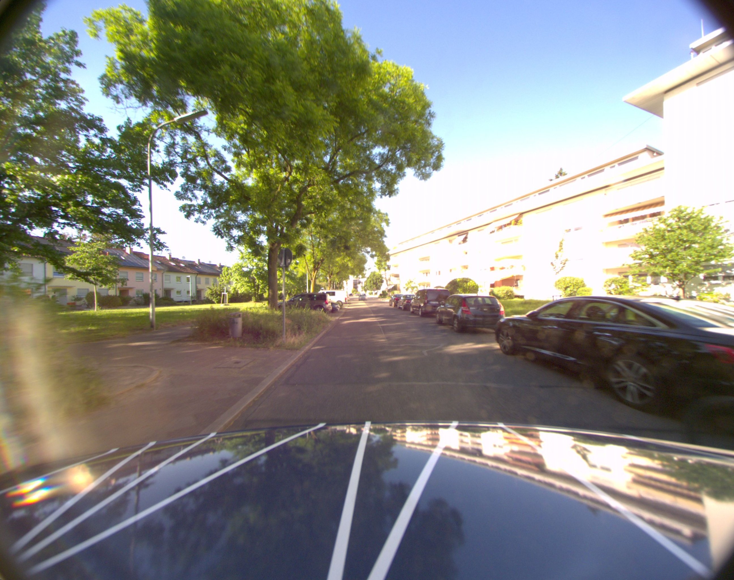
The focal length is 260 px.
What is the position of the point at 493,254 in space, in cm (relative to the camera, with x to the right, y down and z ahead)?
(1897, -575, 3903)

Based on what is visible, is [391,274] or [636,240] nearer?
[636,240]

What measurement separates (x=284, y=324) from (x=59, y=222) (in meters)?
12.1

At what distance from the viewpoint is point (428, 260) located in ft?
184

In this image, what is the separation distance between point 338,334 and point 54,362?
8048mm

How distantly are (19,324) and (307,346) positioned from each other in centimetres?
567

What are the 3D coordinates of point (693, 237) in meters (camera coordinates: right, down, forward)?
(23.33, -3.97, 18.52)

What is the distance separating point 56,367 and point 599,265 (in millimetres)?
35579

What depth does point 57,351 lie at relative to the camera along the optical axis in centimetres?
363

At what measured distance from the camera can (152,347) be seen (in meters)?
7.87

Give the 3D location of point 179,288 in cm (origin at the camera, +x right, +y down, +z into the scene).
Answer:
(-3640, -86, 4952)

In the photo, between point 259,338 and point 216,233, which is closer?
point 259,338

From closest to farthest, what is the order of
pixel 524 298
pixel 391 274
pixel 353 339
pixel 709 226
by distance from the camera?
pixel 353 339, pixel 709 226, pixel 524 298, pixel 391 274

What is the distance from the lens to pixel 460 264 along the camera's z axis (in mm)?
46146

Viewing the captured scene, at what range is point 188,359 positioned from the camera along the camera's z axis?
6472 mm

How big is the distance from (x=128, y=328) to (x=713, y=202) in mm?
37244

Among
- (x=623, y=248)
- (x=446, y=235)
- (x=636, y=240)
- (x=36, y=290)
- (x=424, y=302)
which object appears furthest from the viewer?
(x=446, y=235)

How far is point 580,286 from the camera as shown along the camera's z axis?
26.7 meters

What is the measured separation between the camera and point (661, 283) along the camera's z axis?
22.8 m

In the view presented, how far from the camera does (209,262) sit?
65466mm

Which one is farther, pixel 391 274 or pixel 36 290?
pixel 391 274

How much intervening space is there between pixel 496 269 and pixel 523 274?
5.00 meters

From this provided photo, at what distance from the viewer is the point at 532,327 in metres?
5.25
